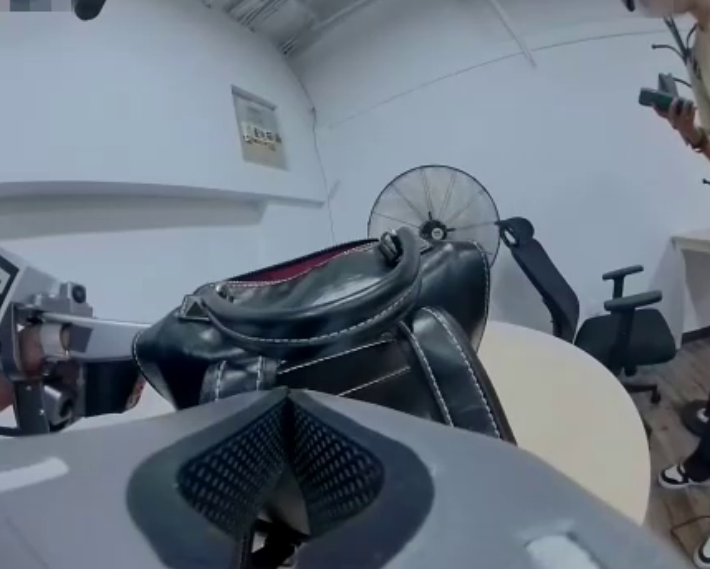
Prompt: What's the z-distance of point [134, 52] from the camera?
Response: 23.2 inches.

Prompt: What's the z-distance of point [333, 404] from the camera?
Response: 3.8 inches.

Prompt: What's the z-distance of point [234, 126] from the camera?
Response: 45.5 inches.

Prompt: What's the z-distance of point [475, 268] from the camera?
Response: 6.0 inches.

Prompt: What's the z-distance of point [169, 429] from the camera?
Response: 2.3 inches.

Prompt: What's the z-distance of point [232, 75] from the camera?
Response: 45.5 inches.

